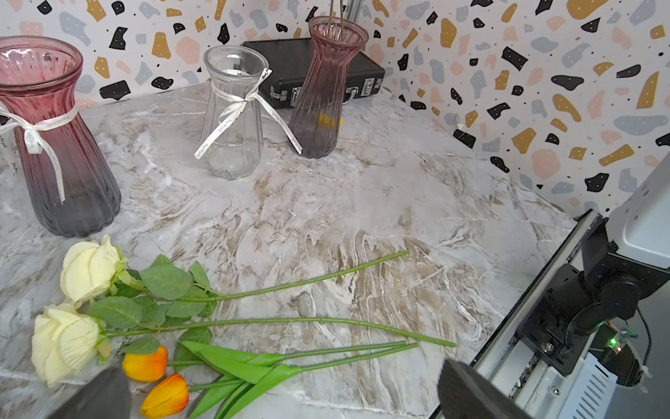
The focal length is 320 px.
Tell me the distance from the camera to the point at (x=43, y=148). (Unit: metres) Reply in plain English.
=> The point at (x=43, y=148) is at a depth of 0.294m.
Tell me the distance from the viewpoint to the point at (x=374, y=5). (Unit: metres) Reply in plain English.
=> The camera is separated from the point at (x=374, y=5) by 0.899m.
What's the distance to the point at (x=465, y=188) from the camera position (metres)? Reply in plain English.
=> The distance from the camera to the point at (x=465, y=188) comes out to 0.694m.
